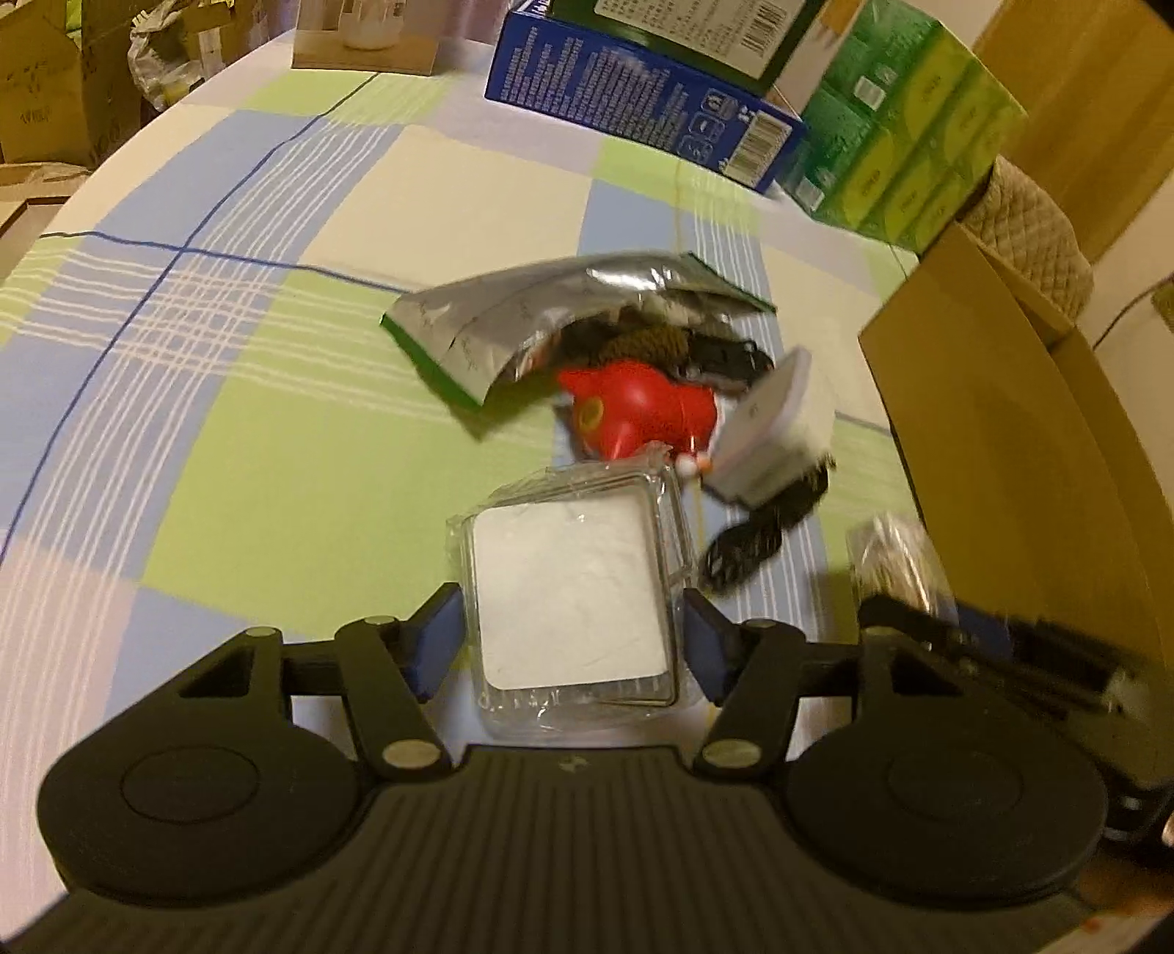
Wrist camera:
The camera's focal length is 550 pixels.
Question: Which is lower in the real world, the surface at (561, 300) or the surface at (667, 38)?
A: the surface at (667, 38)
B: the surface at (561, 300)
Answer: B

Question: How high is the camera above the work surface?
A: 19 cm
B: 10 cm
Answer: A

